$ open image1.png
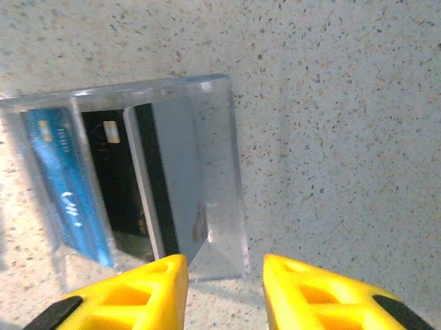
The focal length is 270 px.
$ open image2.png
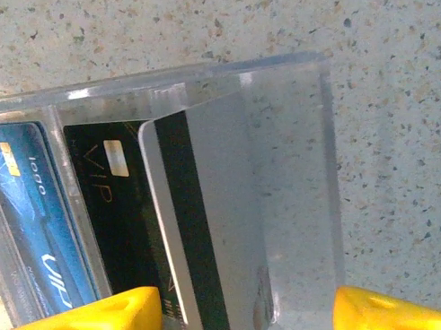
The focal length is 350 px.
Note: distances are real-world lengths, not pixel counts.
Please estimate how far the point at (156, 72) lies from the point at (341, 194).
Approximately 9.5 centimetres.
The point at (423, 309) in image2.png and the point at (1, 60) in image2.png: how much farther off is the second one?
6.0 centimetres farther.
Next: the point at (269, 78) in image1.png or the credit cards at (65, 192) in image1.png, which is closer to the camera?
The credit cards at (65, 192) in image1.png is in front.
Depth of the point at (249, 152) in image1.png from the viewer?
Roughly 18.9 centimetres from the viewpoint.
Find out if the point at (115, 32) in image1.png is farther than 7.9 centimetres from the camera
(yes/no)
yes
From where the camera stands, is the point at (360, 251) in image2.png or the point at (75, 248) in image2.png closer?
The closer one is the point at (75, 248) in image2.png.
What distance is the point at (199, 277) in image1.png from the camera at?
The camera is 21.0 centimetres from the point at (199, 277) in image1.png.
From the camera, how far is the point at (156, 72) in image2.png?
Its depth is about 13.5 centimetres.
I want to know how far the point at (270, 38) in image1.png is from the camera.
Its depth is about 17.0 centimetres.
